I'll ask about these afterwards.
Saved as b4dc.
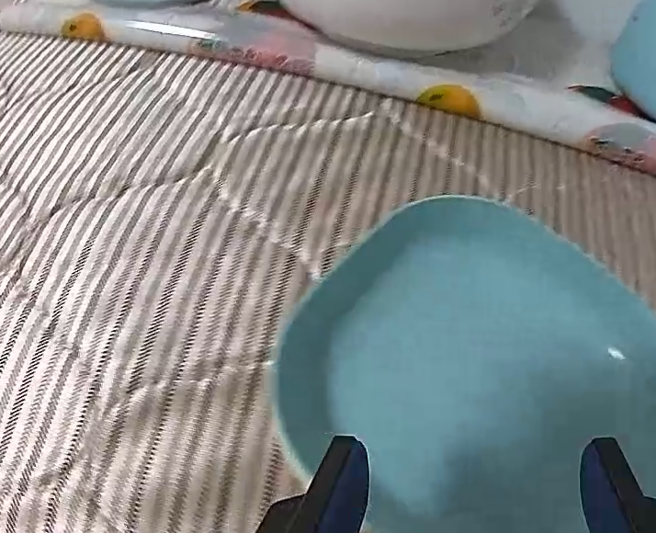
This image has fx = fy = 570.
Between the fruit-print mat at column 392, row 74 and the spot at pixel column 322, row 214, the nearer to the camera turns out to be the spot at pixel column 322, row 214.
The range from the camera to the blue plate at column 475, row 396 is 0.204m.
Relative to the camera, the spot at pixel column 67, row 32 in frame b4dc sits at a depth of 0.331m.
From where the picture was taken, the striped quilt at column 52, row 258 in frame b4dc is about 0.242m away.
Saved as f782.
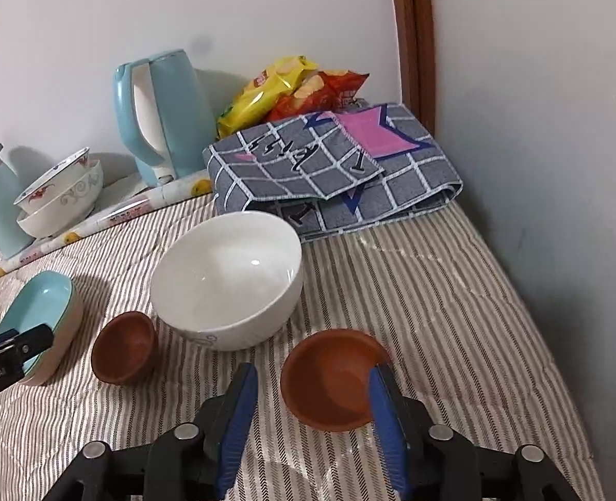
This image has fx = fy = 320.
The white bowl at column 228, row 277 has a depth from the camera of 0.271m.
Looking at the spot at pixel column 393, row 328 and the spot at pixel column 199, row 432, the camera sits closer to the spot at pixel column 199, row 432.
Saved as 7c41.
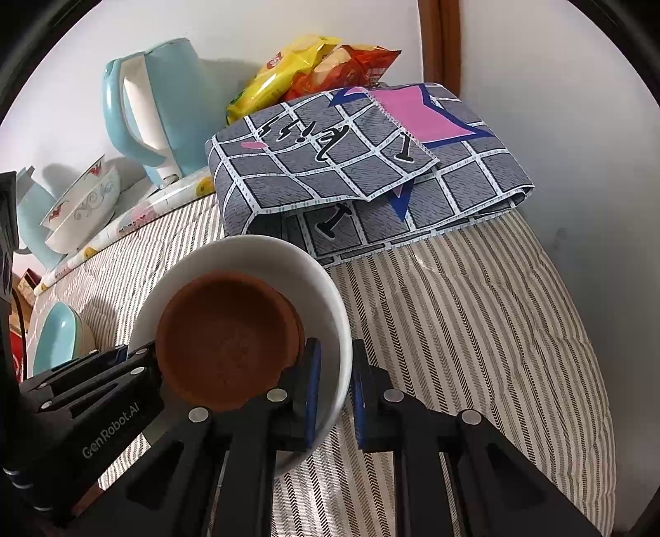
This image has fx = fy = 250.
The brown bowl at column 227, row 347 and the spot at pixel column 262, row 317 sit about 0.026m from each other.
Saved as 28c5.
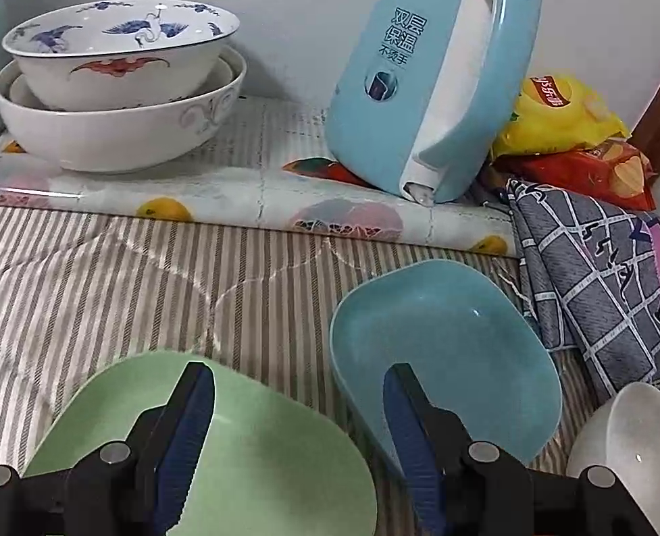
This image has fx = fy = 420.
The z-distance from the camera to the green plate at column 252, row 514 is 0.162m.
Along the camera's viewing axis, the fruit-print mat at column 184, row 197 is 0.252m out.
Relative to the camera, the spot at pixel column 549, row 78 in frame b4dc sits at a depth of 0.371m.
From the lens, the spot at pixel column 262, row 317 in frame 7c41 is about 0.125m away.
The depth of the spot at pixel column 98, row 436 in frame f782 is 0.192m.
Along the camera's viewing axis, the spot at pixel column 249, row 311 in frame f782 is 0.252m out.
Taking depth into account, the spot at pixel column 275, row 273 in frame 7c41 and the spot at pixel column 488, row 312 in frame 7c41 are 0.138m apart.
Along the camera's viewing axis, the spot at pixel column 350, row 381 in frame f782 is 0.197m out.
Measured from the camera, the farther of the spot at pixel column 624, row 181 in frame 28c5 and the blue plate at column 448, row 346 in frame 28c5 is the spot at pixel column 624, row 181 in frame 28c5.
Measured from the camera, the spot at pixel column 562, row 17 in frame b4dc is 0.439m away.
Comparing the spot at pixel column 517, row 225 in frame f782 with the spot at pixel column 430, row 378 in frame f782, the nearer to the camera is the spot at pixel column 430, row 378 in frame f782.
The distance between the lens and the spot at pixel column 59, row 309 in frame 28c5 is 0.203m.
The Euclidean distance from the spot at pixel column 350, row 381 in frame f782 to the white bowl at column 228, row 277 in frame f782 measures 0.139m.
